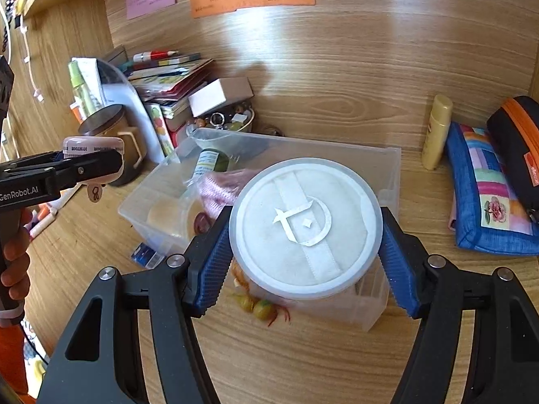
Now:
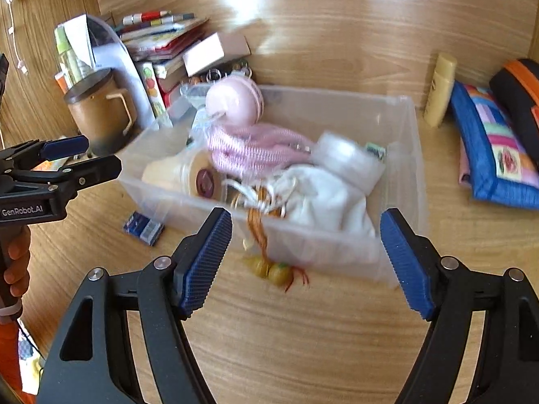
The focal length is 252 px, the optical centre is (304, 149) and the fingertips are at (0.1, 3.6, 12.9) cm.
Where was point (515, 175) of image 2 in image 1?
[502, 224]
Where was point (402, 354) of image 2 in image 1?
[369, 389]
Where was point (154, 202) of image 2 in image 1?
[158, 239]
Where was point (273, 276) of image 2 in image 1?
[257, 312]
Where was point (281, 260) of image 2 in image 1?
[265, 298]
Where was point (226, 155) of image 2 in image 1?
[217, 202]
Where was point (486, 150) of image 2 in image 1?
[474, 199]
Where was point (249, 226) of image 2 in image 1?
[233, 273]
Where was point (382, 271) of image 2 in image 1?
[356, 315]
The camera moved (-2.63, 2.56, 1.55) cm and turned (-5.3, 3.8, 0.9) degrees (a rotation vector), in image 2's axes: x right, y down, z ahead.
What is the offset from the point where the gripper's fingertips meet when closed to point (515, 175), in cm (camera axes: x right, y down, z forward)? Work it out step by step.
Same point in image 1: (502, 224)
Lens distortion: too large to triangulate
Depth by eye: about 17.6 cm
Right of the camera: about 20.1 cm
Down from the camera: about 2.5 cm
Offset = (right, down, depth) - fingertips = (20.1, 2.5, 17.6) - (0.1, 3.6, 12.9) = (20.0, -1.1, 4.7) cm
If I closed now, would that point be between the fingertips? no
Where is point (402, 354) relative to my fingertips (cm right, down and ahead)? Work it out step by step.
Same point in image 1: (369, 389)
Lens distortion: too large to triangulate
Depth by eye: about 12.5 cm
Right of the camera: about 7.0 cm
Down from the camera: about 14.7 cm
Offset = (right, down, depth) - fingertips = (7.0, 14.7, 12.5) - (0.1, 3.6, 12.9) = (6.9, 11.1, -0.4) cm
If I closed now, would that point be between the fingertips? no
